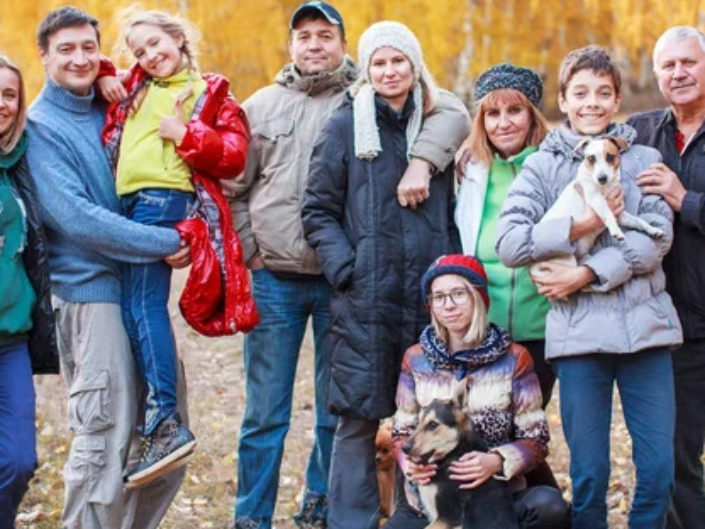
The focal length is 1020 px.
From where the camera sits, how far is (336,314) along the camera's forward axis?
4.42 m

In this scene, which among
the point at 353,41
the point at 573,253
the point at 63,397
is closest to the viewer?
the point at 573,253

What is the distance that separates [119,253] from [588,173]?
6.25 feet

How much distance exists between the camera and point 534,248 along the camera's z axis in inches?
149

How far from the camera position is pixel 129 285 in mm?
4352

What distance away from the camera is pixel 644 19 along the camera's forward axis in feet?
69.2

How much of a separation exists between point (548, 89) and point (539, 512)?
22.7 m

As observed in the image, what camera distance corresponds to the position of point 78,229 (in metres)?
4.15

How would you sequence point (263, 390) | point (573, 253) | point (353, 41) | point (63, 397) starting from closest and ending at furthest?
point (573, 253)
point (263, 390)
point (63, 397)
point (353, 41)

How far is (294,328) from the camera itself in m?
4.71

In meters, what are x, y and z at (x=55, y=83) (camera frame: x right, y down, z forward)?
(-1.26, -0.76, 4.34)

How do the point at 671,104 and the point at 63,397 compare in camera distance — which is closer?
the point at 671,104

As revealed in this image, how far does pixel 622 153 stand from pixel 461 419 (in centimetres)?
122

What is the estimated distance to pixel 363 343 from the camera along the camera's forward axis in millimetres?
4342

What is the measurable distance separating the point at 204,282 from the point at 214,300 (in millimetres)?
105

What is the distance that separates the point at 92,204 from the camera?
419cm

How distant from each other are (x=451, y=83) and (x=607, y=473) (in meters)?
19.8

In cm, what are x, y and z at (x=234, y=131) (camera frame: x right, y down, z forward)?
(-51, -57, 439)

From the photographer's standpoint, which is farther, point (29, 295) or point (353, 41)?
point (353, 41)

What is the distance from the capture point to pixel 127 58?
4472 mm

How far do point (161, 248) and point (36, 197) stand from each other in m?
0.57

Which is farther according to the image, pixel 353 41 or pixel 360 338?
pixel 353 41

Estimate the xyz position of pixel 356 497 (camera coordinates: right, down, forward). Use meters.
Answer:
(0.02, 1.06, 4.59)
